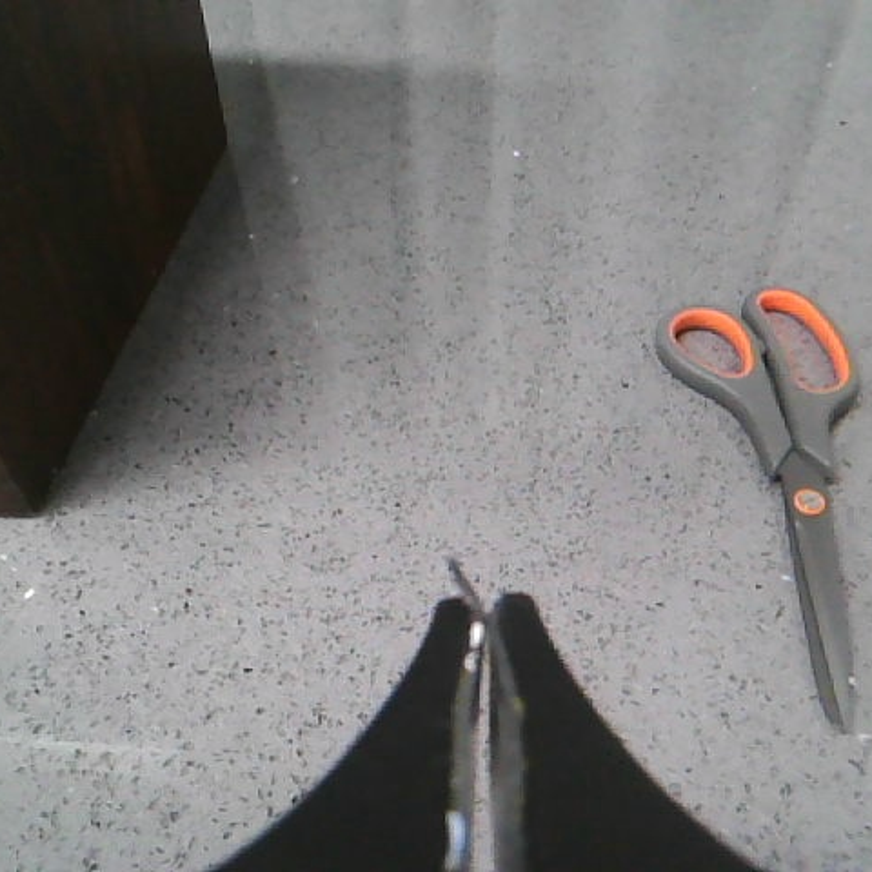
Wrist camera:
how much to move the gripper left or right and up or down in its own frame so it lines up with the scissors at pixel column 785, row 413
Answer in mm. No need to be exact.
Right: 117 millimetres, down: 50 millimetres

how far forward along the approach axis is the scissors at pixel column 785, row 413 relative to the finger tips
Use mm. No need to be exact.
226 millimetres

